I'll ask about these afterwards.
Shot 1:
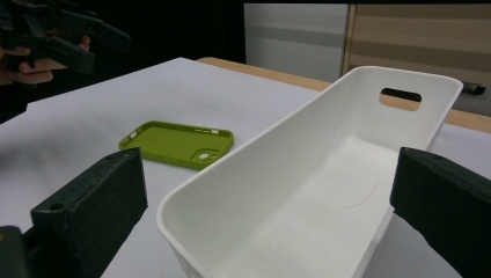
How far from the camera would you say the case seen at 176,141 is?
0.354 m
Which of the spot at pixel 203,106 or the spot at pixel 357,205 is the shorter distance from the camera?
The spot at pixel 357,205
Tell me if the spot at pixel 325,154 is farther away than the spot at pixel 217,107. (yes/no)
No
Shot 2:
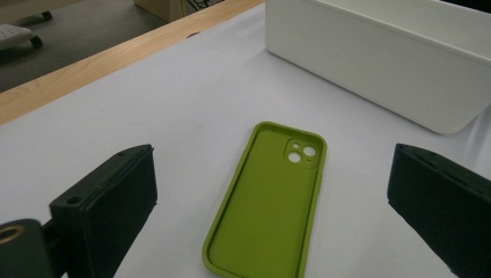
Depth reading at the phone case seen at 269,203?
0.221 m
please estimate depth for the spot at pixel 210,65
0.351 m
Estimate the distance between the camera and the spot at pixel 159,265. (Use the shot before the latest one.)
0.202 m
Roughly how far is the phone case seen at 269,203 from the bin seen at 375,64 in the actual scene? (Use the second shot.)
0.188 m
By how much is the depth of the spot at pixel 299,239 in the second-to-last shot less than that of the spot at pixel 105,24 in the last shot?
1.444 m
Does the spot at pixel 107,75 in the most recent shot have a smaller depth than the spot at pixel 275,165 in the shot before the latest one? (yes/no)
No
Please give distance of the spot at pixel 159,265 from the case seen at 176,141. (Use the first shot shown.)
0.183 m
